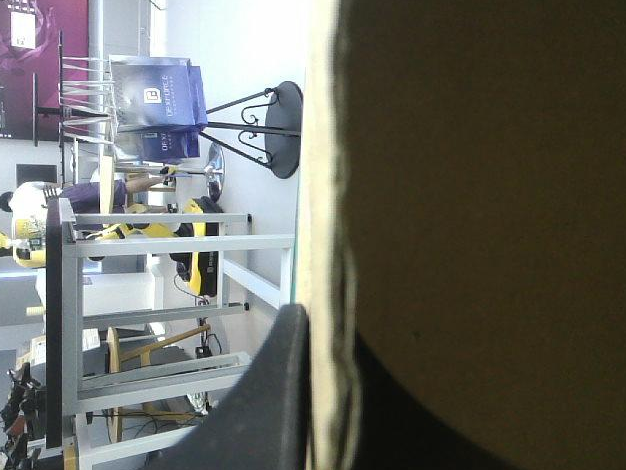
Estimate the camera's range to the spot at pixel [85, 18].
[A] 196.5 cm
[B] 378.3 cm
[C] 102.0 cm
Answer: [B]
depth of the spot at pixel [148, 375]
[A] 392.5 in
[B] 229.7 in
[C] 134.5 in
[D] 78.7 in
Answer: [D]
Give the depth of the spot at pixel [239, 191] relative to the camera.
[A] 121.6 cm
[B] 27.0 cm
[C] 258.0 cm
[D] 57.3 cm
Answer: [C]
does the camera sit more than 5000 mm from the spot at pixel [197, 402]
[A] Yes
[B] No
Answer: [B]
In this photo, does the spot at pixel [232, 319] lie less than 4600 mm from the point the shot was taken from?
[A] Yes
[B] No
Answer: [A]
